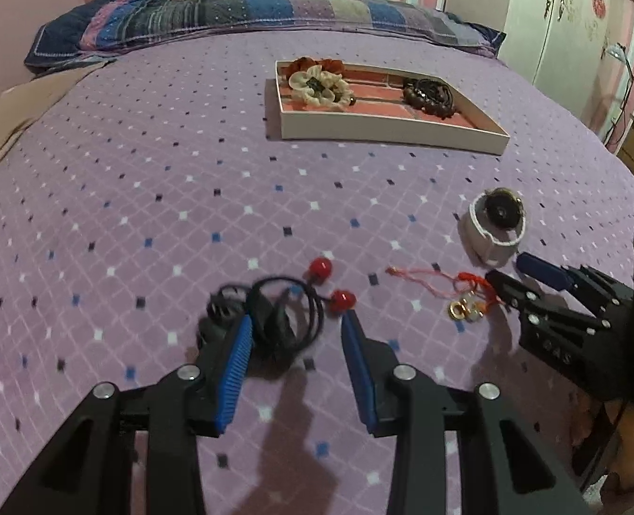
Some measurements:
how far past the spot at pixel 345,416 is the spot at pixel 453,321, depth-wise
The distance from the camera to the spot at pixel 453,321 minus the distance to the spot at pixel 345,416 comes out to 4.1 centimeters.
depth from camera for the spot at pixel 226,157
The spot at pixel 226,157 appears at a camera distance of 27.2 centimeters.
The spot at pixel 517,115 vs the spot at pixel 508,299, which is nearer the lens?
Of the spot at pixel 517,115 and the spot at pixel 508,299, the one in front from the camera's view is the spot at pixel 508,299.
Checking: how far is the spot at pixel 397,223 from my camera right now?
The spot at pixel 397,223 is at a depth of 23.3 centimeters.
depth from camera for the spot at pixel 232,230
In this image, the depth of the spot at pixel 232,230 is roughly 21.1 centimeters.
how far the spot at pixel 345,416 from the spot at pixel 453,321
Straight-line distance, the spot at pixel 345,416 to the spot at pixel 453,321: 9.7 centimeters.
